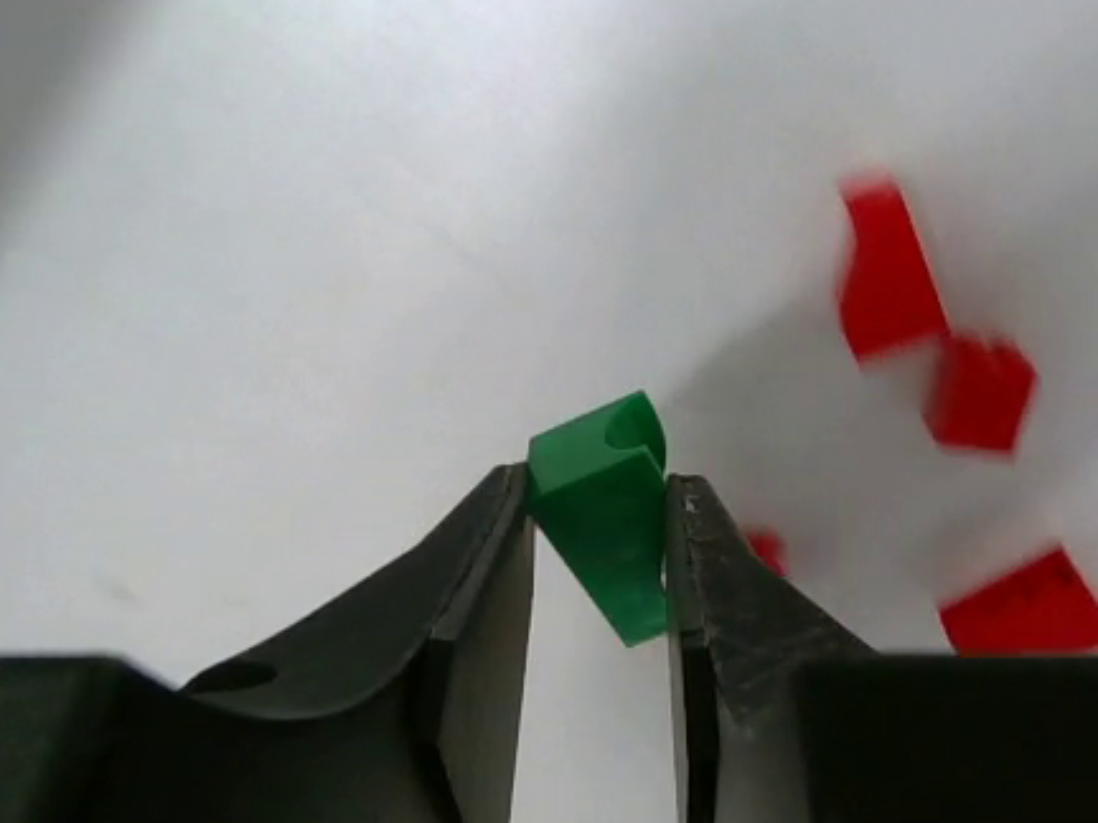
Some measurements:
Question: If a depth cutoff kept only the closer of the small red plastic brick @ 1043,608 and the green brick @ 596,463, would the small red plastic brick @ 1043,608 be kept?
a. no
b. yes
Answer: a.

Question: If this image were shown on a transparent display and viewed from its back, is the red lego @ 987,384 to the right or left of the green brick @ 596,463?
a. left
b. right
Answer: a.

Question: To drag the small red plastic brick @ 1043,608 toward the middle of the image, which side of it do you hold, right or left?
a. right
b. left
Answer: b.

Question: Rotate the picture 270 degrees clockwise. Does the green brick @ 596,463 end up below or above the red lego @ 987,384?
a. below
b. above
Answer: a.

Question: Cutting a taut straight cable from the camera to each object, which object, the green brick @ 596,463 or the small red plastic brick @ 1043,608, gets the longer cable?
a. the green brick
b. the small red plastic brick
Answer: b.

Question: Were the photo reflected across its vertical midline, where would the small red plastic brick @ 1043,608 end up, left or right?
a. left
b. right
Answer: a.

